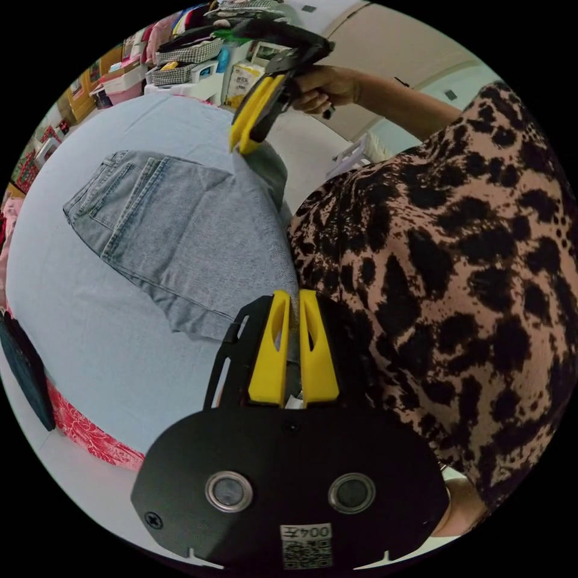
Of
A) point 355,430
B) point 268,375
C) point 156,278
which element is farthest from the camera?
point 156,278

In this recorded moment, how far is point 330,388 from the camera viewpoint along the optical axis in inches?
2.54

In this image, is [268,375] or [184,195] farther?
[184,195]

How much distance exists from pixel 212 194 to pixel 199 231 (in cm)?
8.2

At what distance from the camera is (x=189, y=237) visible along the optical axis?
270mm

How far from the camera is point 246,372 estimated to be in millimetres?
68

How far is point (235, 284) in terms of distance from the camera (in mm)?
300

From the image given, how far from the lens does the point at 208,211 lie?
0.28 meters

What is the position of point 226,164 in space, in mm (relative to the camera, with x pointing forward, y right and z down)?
(297, -146, -290)

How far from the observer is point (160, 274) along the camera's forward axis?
0.804ft

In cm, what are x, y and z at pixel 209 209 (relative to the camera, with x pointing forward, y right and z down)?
(28.2, -15.9, -16.3)

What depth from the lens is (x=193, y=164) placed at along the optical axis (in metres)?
0.26

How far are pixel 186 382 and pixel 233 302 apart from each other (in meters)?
0.19

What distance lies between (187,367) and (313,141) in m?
1.88

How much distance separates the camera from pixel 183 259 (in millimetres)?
266

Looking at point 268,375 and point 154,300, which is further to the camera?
point 154,300

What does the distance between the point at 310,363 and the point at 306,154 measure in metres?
1.66

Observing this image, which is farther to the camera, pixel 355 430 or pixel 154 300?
pixel 154 300

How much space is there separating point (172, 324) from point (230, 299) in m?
0.12

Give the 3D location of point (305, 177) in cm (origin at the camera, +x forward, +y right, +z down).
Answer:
(116.2, 10.9, -92.8)

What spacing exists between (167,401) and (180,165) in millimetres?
492

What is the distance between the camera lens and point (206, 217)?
0.28m

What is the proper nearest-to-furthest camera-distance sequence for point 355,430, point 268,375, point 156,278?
1. point 355,430
2. point 268,375
3. point 156,278
